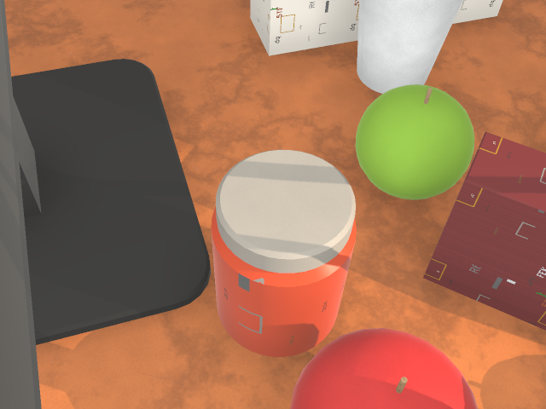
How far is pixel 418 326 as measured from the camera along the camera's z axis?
35.0cm

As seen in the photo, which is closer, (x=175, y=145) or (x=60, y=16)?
(x=175, y=145)

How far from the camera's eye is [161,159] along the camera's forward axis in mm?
408

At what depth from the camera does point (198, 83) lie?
47.1 cm

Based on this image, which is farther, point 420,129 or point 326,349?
point 420,129

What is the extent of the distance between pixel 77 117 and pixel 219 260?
0.659 ft

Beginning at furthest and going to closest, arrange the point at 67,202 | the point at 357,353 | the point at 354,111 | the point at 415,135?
the point at 354,111 → the point at 67,202 → the point at 415,135 → the point at 357,353

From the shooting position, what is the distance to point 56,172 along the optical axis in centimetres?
39.8

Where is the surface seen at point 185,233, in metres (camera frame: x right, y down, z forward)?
(-0.053, 0.017, 0.372)

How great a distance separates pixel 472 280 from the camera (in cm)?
35.0

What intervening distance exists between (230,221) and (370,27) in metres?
0.226

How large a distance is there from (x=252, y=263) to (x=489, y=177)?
0.125 m

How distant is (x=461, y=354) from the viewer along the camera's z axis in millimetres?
340

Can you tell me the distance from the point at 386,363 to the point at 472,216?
0.100 meters

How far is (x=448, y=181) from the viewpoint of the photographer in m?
0.372

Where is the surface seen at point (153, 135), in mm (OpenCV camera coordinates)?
(-82, -47, 422)

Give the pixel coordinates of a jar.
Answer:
[281,250]

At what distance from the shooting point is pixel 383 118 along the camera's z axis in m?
0.368
